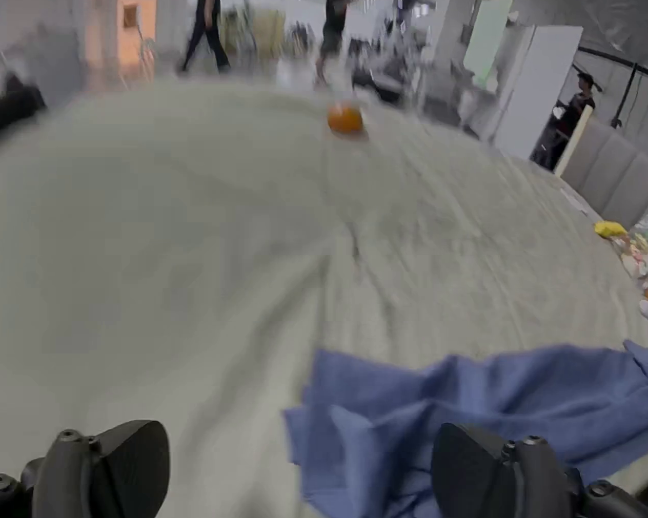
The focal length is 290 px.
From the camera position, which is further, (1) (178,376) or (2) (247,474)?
(1) (178,376)

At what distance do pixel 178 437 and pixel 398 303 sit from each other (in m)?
0.201

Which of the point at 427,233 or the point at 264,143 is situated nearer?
the point at 427,233

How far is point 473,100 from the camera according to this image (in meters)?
3.533

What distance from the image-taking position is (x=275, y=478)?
5.17 inches

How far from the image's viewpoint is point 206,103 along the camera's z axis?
609 millimetres

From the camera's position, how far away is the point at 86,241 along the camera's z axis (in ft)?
0.747

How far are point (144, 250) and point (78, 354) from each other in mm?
114

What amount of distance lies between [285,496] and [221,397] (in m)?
0.073

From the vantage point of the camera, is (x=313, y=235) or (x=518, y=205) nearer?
(x=313, y=235)

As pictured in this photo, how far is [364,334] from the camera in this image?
219 millimetres

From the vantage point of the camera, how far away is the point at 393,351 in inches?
8.38

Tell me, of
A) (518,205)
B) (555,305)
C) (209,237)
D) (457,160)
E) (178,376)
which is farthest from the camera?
(457,160)

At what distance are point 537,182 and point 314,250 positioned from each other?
35.86 inches

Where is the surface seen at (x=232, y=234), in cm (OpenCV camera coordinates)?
(-8.8, -2.5, 27.3)

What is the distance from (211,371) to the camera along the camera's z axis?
0.560 ft

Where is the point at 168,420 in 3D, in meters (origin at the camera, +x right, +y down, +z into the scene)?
(-0.092, 0.096, 0.140)

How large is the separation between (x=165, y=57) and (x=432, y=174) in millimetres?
7149

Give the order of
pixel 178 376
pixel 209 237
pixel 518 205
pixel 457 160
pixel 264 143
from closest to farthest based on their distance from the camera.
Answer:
pixel 178 376 < pixel 209 237 < pixel 264 143 < pixel 518 205 < pixel 457 160

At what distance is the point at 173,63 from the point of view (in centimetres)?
451.9

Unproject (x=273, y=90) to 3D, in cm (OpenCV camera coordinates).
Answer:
(-14.4, -52.1, 79.9)

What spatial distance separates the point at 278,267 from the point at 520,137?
11.027ft

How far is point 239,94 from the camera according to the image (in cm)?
71.3
